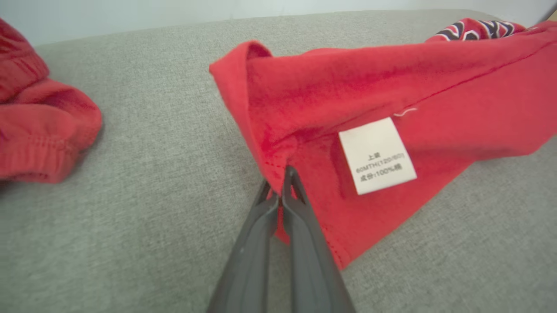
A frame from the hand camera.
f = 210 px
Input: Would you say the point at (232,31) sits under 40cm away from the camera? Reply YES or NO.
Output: YES.
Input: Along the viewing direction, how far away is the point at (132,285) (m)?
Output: Looks like 0.080m.
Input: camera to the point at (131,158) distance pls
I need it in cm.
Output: The camera is 11.1cm from the point at (131,158).
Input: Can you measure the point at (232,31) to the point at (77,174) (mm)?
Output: It comes to 181mm.
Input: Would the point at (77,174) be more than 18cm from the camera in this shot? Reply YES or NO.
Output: NO.
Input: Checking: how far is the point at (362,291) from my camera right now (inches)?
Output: Around 3.5in.
